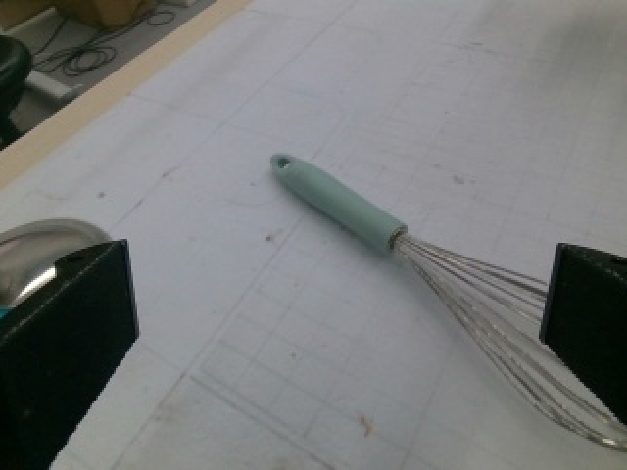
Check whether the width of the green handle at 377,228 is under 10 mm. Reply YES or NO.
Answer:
NO
